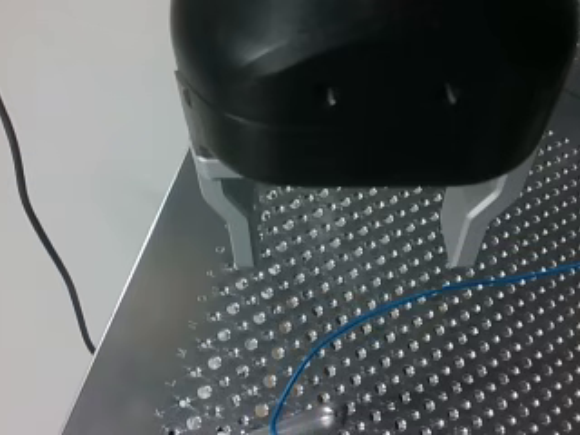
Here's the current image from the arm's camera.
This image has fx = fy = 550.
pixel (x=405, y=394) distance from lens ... 40.2 cm
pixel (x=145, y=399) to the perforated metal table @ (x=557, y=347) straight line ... 33.3 cm
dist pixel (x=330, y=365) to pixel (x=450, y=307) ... 11.6 cm
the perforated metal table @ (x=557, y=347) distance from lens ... 45.4 cm
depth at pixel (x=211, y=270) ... 39.8 cm
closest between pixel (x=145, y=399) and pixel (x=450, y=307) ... Pixel (x=145, y=399)
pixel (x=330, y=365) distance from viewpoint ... 39.3 cm
